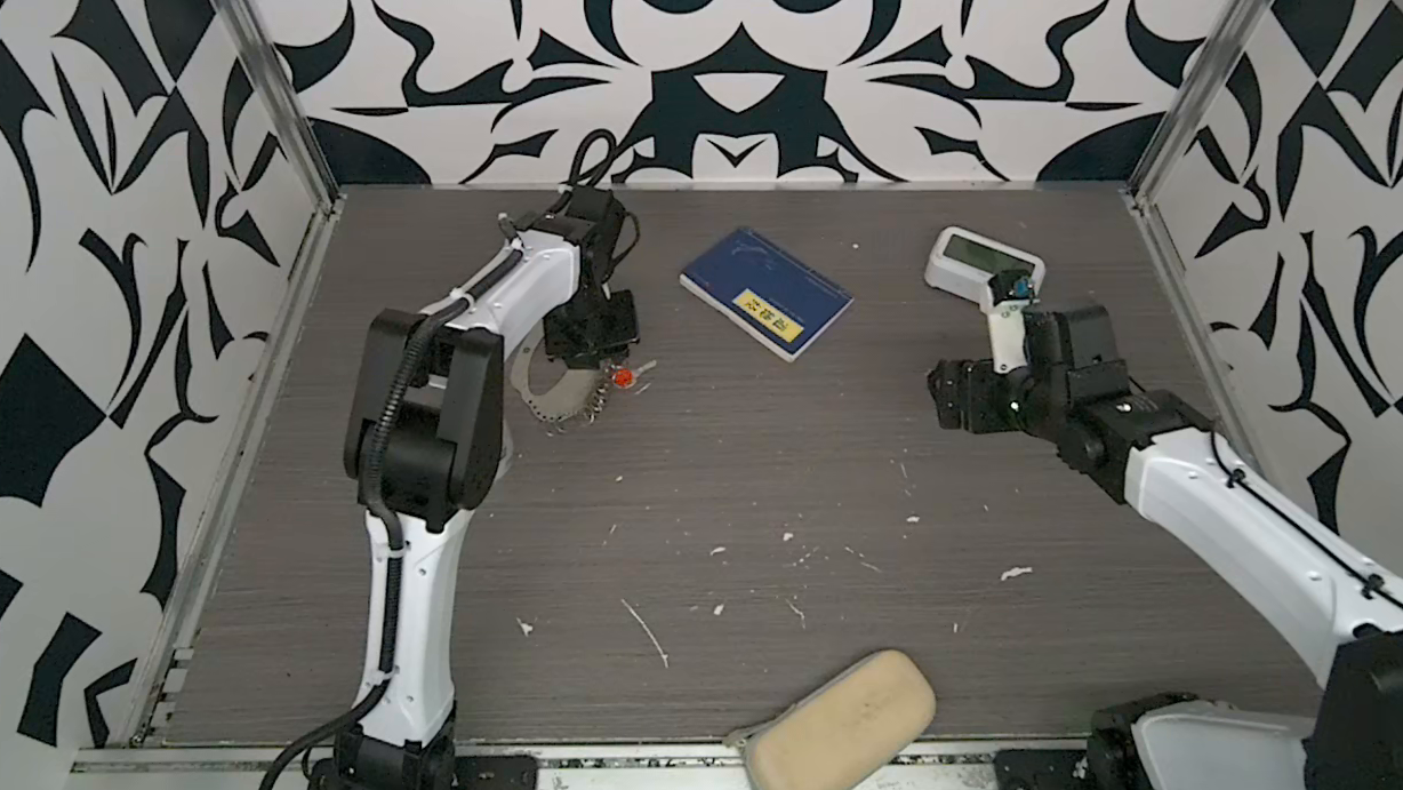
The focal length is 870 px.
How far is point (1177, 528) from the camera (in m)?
0.57
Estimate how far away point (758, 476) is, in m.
0.96
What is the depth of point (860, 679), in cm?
78.8
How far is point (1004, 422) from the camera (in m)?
0.79
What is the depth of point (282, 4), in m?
1.03
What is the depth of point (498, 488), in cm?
93.9
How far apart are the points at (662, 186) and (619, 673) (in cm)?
66.4
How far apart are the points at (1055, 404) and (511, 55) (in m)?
0.78
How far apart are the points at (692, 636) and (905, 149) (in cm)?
71.4
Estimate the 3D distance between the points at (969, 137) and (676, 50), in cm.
43.6
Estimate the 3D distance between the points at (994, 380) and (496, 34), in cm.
72.0
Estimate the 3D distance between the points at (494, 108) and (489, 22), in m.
0.13
